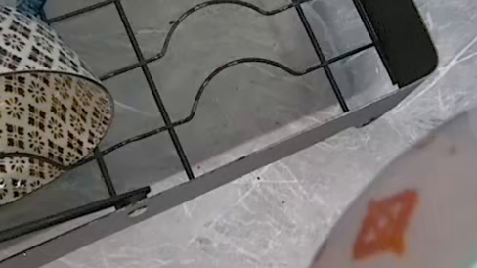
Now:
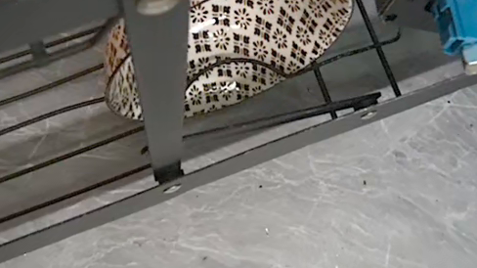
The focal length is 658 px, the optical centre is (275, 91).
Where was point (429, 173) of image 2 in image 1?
[237, 258]
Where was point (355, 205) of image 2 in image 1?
out of view
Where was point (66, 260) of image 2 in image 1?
out of view
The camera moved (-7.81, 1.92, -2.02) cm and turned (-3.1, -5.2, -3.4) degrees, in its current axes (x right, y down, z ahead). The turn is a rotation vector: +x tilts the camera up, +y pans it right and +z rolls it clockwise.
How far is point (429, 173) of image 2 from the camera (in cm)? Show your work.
Match in image 1: (237, 258)
Lens distortion: small, but non-square pixels can throw off triangulation
Depth: about 36.5 cm
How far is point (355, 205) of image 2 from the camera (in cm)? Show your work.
Match in image 1: out of view, so can't triangulate
Depth: about 35.5 cm
